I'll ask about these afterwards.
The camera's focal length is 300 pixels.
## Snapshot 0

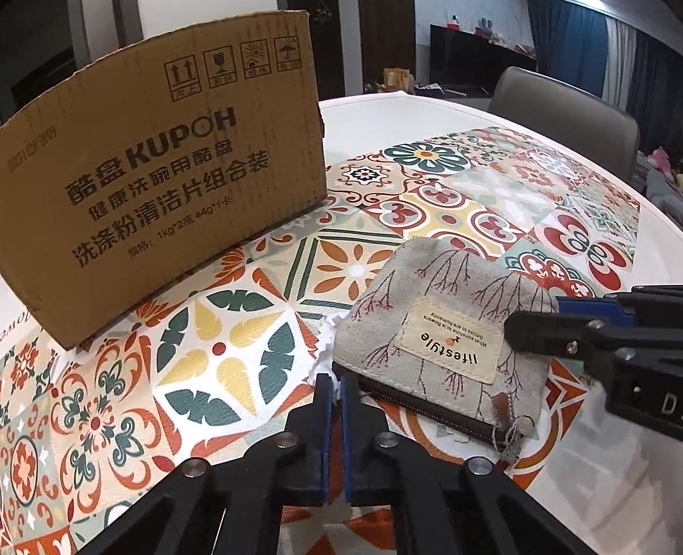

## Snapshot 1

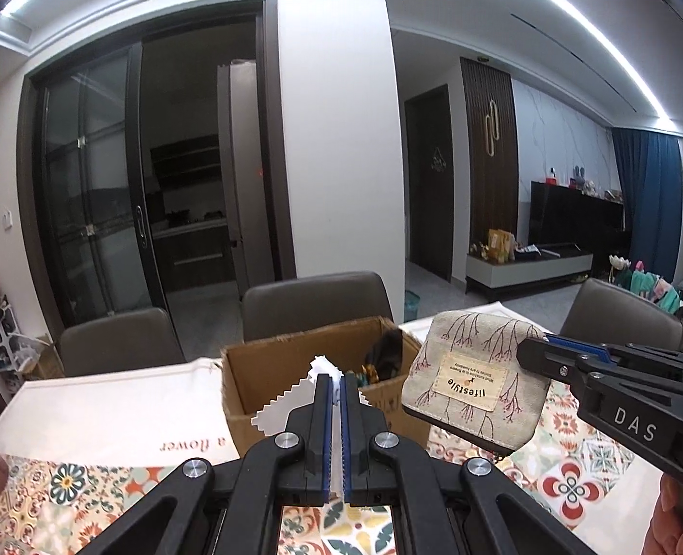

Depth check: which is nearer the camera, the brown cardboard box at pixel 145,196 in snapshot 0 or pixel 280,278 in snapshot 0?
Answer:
the brown cardboard box at pixel 145,196 in snapshot 0
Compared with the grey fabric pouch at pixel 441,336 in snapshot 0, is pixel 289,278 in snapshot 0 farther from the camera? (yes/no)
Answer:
yes
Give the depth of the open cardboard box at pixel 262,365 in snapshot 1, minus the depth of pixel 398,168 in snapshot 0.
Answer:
0.100 m
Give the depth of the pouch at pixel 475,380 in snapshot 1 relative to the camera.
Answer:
0.161 m
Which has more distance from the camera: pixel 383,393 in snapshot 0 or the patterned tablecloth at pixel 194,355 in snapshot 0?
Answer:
the patterned tablecloth at pixel 194,355 in snapshot 0
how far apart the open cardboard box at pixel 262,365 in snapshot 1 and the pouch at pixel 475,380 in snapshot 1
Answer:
0.297 m
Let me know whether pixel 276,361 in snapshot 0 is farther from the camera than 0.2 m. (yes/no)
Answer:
no
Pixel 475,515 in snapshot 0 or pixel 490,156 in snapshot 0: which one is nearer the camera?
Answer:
pixel 475,515 in snapshot 0
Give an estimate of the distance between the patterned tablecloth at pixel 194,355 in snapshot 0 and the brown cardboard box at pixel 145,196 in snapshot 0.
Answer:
0.092 m
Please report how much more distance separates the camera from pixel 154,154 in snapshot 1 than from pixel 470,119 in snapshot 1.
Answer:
0.499 m
